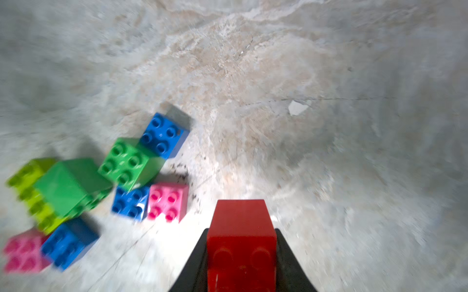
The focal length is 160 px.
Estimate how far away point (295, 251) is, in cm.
17.4
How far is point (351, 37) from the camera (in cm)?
17.5
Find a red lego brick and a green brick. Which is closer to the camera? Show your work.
Red lego brick: pixel (241, 238), depth ≈ 7.2 cm
Green brick: pixel (130, 165), depth ≈ 13.1 cm
Depths: 7.2 < 13.1
Answer: red lego brick
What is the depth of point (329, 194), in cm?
17.4
